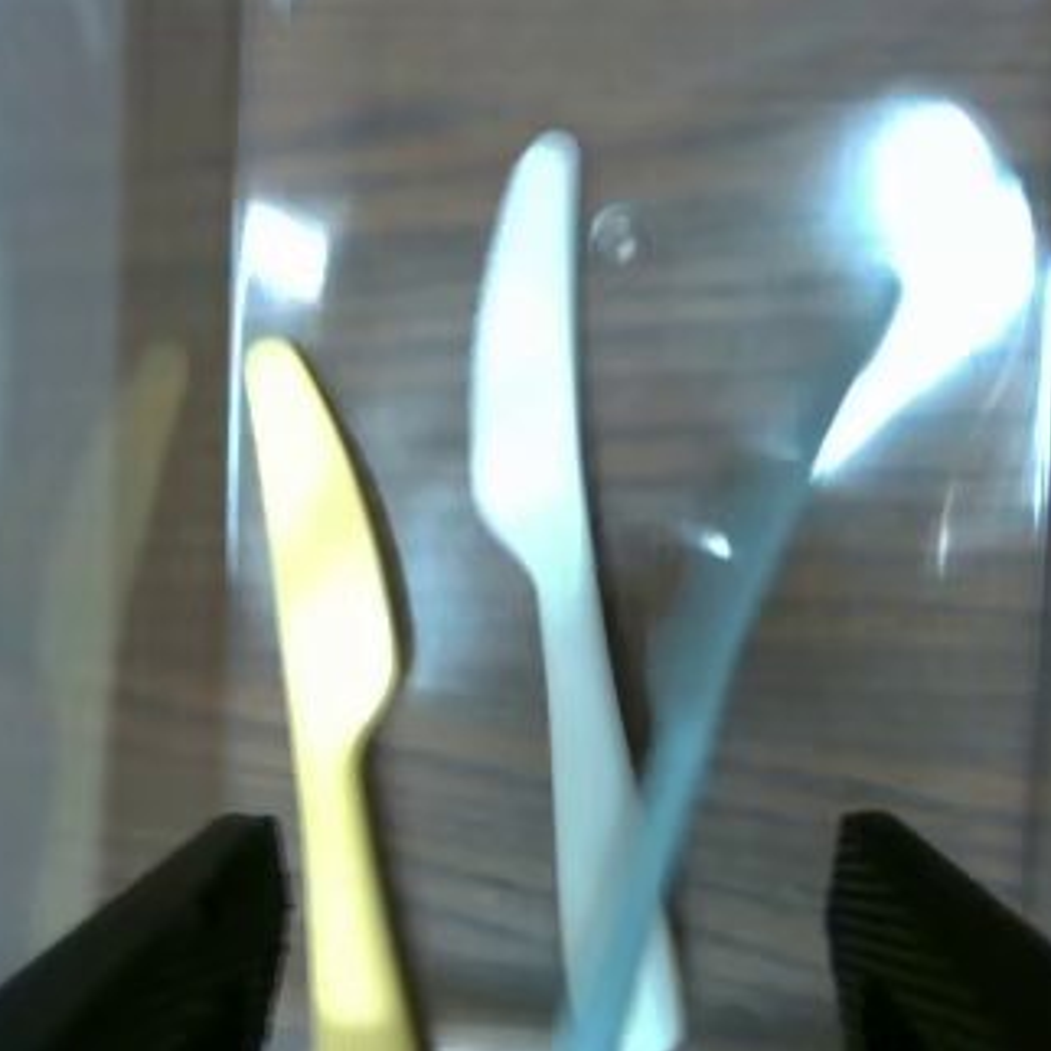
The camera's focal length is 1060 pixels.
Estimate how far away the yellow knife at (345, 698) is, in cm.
20.8
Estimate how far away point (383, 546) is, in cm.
21.4
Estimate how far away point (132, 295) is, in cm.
22.2
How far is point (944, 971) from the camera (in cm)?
6.8
